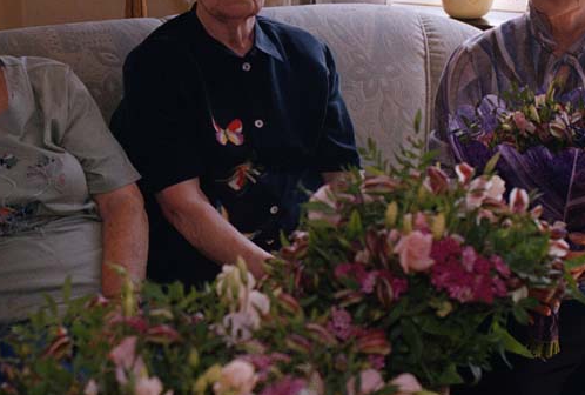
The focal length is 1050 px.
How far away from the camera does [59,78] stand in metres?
2.07

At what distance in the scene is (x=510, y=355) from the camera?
2.04m

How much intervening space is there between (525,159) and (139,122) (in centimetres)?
78

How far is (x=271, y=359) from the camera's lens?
1049mm

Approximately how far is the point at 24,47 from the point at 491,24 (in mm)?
1435

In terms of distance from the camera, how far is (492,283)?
1.18 metres

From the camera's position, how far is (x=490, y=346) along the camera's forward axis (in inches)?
50.7

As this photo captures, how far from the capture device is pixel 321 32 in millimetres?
2532

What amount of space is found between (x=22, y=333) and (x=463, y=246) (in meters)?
0.49

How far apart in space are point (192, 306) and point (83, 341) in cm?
13

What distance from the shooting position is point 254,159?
7.05 feet

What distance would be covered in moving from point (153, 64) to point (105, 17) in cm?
141

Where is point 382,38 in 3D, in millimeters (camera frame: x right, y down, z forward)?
(217, -385, 2556)

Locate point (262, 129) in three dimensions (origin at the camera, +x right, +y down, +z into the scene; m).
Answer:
(-0.06, -0.14, 2.13)

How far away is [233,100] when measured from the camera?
212 centimetres

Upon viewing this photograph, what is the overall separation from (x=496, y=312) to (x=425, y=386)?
130mm

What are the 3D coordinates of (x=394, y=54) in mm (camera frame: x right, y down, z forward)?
(244, -344, 2543)

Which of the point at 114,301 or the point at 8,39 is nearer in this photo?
the point at 114,301

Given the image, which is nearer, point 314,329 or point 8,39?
point 314,329

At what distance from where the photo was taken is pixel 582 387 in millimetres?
2101

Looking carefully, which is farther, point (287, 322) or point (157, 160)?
point (157, 160)
